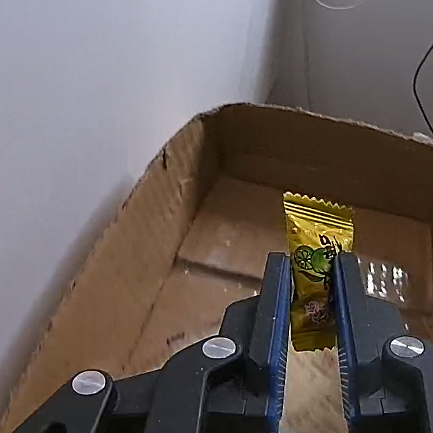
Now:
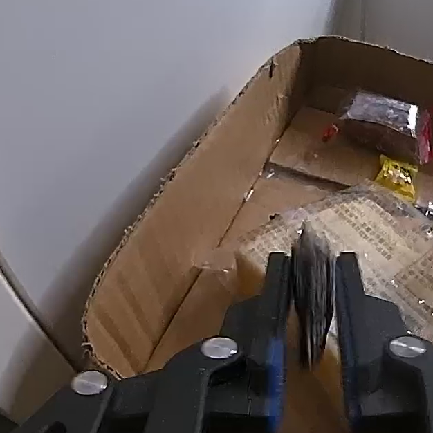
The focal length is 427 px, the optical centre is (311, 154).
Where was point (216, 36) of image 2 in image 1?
[100, 132]
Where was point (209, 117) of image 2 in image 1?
[112, 213]
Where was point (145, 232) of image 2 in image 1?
[32, 389]
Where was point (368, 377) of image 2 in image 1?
on the gripper
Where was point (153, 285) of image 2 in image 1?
hidden
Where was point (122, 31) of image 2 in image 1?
out of view
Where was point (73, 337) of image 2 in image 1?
out of view
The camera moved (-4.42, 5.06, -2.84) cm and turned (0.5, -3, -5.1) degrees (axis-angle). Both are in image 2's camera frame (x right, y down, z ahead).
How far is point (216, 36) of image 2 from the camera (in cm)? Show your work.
Match in image 1: (100, 132)
Lens distortion: too large to triangulate
Depth ≈ 24.1 cm
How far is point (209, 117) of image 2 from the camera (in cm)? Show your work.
Match in image 1: (112, 213)
Lens distortion: too large to triangulate
Depth ≈ 26.8 cm
